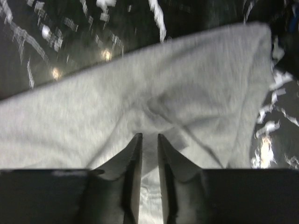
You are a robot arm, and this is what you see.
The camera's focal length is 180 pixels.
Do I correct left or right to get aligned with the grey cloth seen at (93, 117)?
From what I can see, left.
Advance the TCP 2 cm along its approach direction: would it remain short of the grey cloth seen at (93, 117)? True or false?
true
